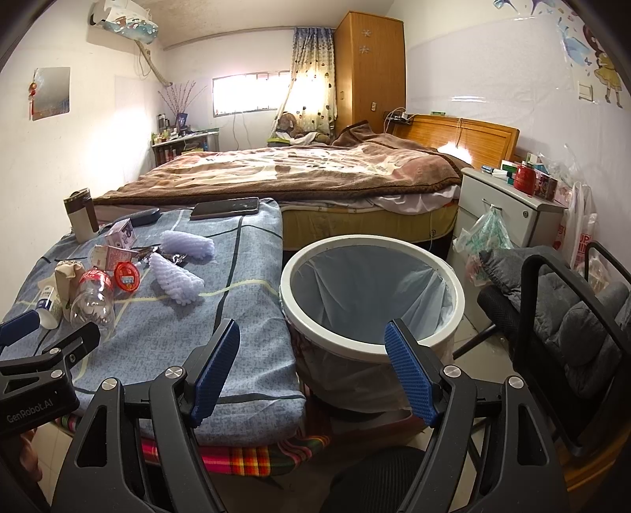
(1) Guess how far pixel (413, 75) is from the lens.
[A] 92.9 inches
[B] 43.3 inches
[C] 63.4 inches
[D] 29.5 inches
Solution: C
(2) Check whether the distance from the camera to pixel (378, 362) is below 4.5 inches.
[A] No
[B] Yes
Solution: A
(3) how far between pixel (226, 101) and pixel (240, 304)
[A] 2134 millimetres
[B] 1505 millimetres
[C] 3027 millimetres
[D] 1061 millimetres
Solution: C
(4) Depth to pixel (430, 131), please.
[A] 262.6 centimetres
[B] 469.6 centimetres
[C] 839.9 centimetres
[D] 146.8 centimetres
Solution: D
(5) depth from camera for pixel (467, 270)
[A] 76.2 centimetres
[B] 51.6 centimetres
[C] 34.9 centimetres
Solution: A
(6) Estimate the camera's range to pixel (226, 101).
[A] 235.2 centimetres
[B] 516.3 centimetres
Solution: A
